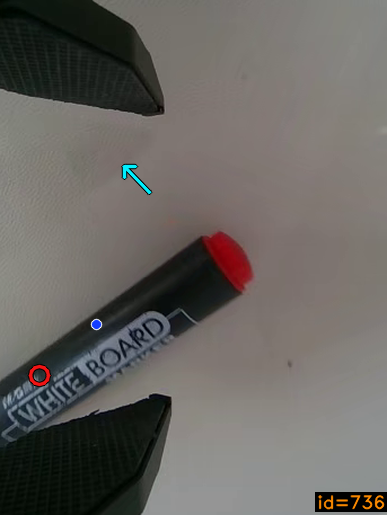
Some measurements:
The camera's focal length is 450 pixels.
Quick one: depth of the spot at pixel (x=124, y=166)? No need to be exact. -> 4 inches
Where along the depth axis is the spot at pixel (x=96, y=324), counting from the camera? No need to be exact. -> 5 inches
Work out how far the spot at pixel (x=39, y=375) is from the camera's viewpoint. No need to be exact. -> 5 inches
